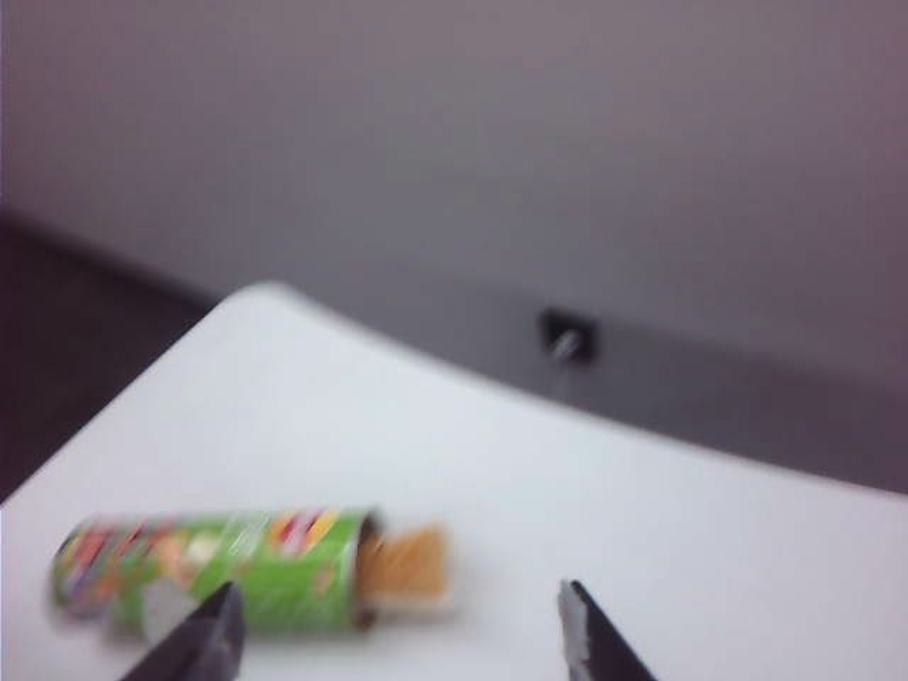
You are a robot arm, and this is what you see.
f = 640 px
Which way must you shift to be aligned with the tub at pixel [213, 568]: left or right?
left
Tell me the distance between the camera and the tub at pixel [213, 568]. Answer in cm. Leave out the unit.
39.4
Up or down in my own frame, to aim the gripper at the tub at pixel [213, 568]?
down
